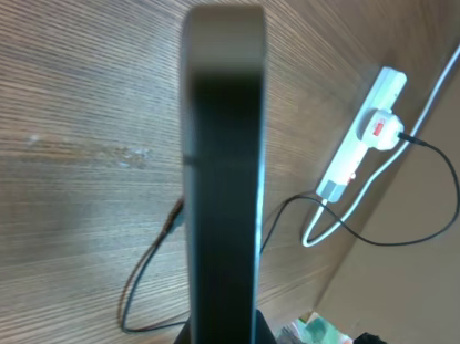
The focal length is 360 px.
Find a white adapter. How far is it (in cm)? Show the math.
Location: (390, 81)
Opposite edges: (325, 199), (397, 71)
Span in the image = sqrt((397 - 325)**2 + (199 - 71)**2) = 147 px
Actual span ~ 20.2 cm
Distance = focal length * actual span / span in the image = 360 * 20.2 / 147 = 49.5 cm
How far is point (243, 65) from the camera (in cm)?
4.2
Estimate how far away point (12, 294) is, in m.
0.248
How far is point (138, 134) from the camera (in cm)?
25.4
